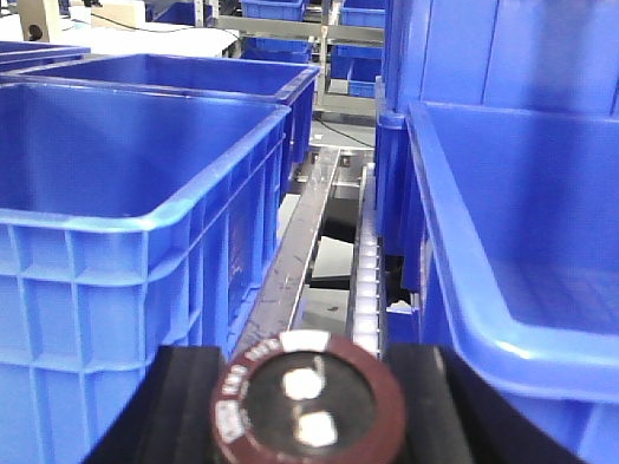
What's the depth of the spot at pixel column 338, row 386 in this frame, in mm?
About 89 millimeters.
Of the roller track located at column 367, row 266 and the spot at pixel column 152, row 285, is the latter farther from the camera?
no
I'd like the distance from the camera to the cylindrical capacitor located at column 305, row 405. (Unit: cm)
8.6 centimeters or so.
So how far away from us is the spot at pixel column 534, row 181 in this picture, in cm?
Somewhere near 59.8 centimeters.
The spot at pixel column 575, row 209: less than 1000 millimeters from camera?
yes
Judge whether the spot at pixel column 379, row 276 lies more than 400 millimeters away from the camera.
yes
